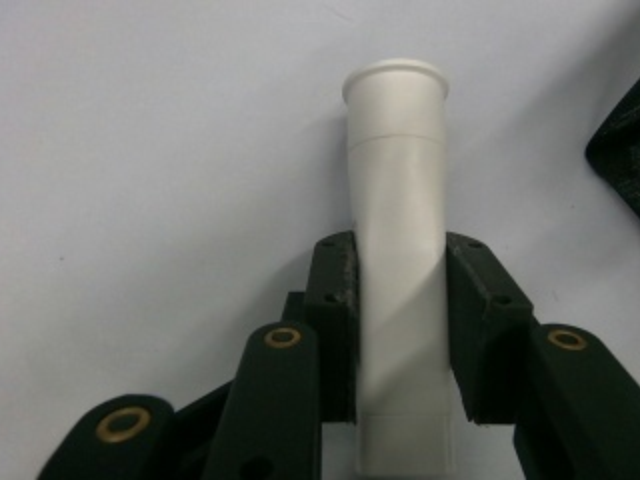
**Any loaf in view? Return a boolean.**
False

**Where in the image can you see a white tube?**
(395, 249)

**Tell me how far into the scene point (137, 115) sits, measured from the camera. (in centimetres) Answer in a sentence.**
I'd estimate 13.1cm.

